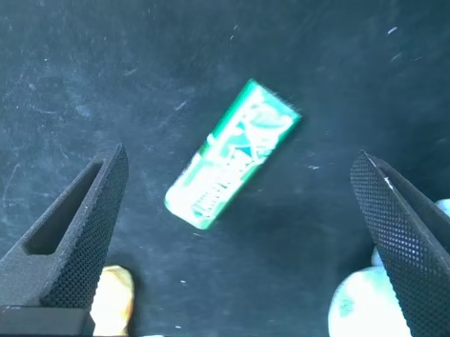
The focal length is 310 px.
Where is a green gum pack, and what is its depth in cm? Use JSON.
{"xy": [259, 119], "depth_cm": 14.4}
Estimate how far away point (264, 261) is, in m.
0.20
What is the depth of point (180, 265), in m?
0.21
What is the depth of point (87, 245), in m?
0.09
